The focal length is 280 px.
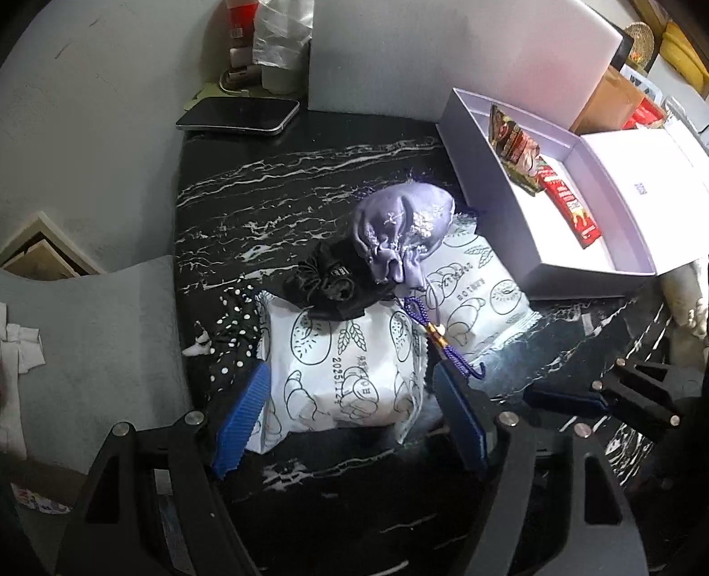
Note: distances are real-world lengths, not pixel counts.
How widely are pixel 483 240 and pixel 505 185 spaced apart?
0.059m

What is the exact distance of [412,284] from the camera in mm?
150

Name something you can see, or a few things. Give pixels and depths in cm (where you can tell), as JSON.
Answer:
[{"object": "snack packet", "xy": [514, 148], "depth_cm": 25.2}, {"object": "dark phone", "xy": [239, 116], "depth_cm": 27.3}, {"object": "box lid", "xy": [649, 170]}, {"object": "open lilac box", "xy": [577, 265]}, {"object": "purple silk pouch", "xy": [401, 229], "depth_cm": 15.2}, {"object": "black pouch", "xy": [329, 283]}]

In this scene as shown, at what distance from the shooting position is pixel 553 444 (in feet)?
0.194

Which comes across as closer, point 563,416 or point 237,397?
point 237,397

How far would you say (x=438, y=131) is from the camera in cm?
31.3

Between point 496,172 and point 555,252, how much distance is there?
0.128m

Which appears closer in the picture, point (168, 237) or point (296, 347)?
point (296, 347)

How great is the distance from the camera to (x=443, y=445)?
0.168 metres

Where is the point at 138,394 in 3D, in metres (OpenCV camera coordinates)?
(-0.438, 0.217, 0.410)

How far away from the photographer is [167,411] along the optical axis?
41.7 centimetres

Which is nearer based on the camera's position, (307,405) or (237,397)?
(237,397)

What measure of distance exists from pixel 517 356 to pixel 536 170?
22.3cm

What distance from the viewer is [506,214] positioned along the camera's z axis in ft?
0.643

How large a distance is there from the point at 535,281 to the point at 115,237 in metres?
0.849

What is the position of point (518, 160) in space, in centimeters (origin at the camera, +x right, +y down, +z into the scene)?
(18.9, -14.7, 25.8)

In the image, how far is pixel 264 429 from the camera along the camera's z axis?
0.127 meters

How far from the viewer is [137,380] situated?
422 mm
